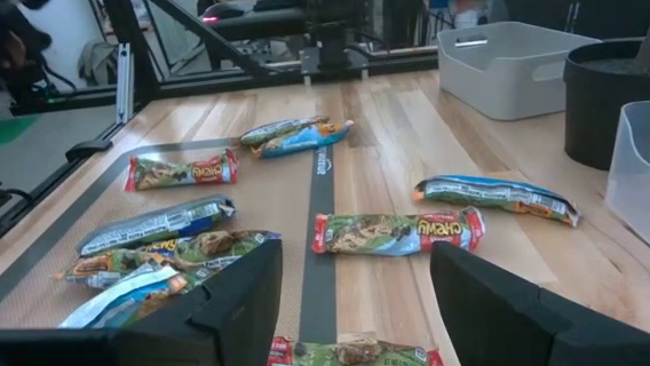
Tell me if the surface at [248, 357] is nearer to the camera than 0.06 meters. No.
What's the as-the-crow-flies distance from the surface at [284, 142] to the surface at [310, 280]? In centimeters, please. Just about 21.9 centimeters.
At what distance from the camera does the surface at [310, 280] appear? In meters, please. Around 0.283 meters.
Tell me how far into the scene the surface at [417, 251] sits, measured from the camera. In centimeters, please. It's about 28.9 centimeters away.
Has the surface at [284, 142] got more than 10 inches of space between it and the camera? Yes.
